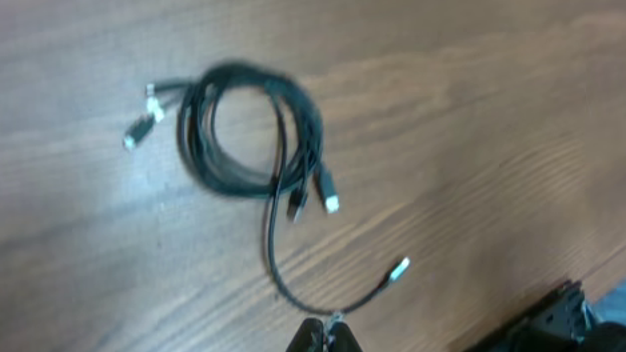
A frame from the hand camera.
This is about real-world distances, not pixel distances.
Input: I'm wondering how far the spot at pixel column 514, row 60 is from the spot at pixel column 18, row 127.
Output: about 22.8 inches
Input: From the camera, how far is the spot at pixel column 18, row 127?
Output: about 13.2 inches
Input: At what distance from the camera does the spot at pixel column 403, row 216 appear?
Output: about 19.4 inches
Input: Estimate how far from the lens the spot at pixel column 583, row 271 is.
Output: about 25.1 inches
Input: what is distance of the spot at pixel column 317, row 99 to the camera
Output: about 17.8 inches
